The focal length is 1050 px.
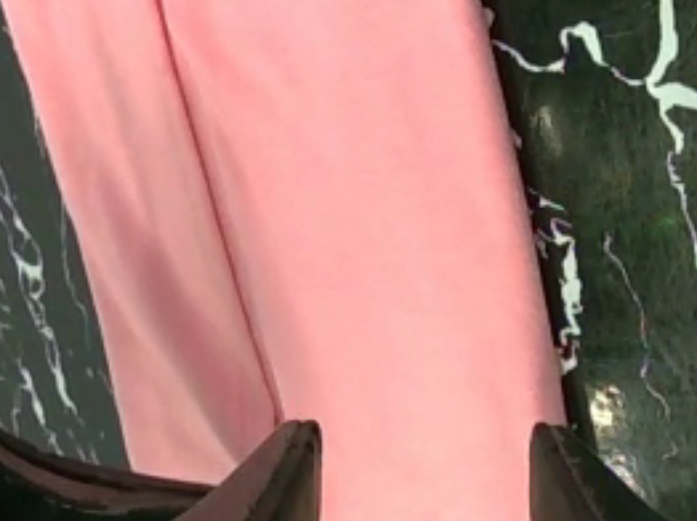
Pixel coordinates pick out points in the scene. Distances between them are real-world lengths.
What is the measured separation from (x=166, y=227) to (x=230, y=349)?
0.051m

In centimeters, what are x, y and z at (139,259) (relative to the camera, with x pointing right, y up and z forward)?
(-7.8, 0.0, 40.1)

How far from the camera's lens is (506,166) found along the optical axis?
26.4 centimetres

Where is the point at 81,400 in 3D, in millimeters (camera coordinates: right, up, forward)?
(-120, -64, 480)

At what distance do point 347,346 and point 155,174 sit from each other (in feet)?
0.338

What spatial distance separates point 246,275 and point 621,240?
0.146 metres

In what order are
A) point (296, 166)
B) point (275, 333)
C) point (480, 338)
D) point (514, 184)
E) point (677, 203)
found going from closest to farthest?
point (677, 203) < point (514, 184) < point (480, 338) < point (296, 166) < point (275, 333)

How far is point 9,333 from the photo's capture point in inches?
20.20

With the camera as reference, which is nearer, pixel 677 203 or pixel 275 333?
pixel 677 203

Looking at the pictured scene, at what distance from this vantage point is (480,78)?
26.3 cm

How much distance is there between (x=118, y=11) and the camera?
366mm

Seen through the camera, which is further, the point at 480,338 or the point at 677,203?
the point at 480,338

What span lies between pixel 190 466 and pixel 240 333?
2.98 inches

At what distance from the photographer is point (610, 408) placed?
0.870 feet

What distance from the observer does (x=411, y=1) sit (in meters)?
0.273

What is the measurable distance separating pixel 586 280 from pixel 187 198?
159mm

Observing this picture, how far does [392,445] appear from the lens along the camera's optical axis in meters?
0.323

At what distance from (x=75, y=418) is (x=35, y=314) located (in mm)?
51

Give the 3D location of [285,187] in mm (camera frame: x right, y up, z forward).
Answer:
(-19, 22, 328)

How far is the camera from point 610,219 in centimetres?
25.0

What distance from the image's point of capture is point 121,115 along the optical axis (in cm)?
38.4

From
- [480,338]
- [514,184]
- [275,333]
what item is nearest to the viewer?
[514,184]
